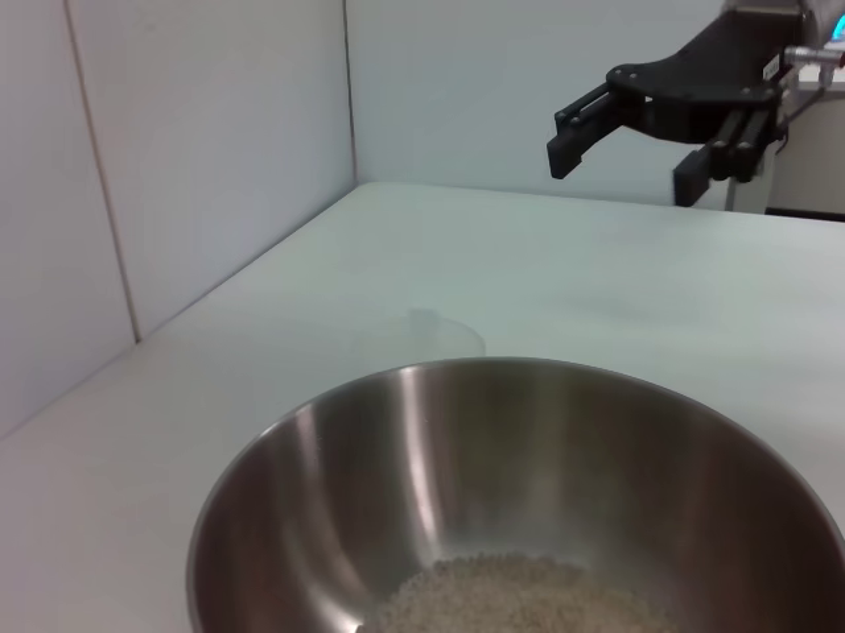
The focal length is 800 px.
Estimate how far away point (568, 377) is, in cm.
38.7
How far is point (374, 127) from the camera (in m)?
0.855
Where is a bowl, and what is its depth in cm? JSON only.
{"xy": [415, 467], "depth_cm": 38.6}
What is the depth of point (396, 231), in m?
0.761
